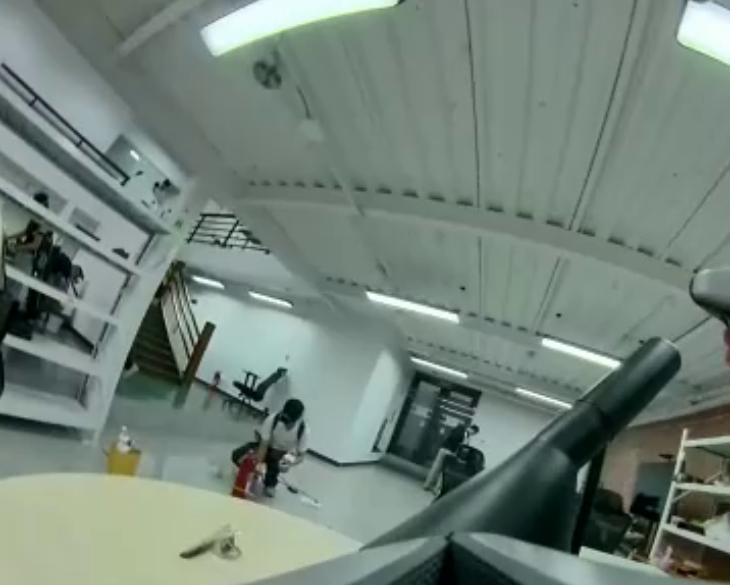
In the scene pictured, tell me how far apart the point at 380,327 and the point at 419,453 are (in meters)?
2.226

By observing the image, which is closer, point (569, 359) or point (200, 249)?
point (569, 359)

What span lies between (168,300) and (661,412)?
8.901 metres

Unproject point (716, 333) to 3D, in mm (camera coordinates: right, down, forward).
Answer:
(3290, 122, 1785)

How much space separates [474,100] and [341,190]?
160.9cm

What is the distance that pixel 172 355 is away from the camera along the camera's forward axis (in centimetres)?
576.6

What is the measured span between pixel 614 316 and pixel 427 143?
2499 millimetres

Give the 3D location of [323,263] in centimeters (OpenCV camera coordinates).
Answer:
(-62.7, -43.3, 490.1)

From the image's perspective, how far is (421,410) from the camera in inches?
189.92

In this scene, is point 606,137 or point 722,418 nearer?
point 606,137

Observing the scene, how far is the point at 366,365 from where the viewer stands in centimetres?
501.6

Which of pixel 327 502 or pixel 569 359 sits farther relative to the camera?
pixel 569 359

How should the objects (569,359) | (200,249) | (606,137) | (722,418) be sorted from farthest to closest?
(200,249), (569,359), (722,418), (606,137)

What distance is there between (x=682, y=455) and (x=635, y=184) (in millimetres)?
2650

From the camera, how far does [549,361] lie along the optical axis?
4.092m

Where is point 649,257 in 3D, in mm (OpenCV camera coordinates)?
(2097, -419, 1797)

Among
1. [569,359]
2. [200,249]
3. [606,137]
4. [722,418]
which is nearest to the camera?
[606,137]

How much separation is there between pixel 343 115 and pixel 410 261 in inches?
72.76

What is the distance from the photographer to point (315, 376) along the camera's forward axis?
17.218 ft

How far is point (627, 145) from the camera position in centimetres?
137.8

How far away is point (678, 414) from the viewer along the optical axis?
258.5cm

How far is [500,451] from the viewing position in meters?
4.175

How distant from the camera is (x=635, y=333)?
2.581 m
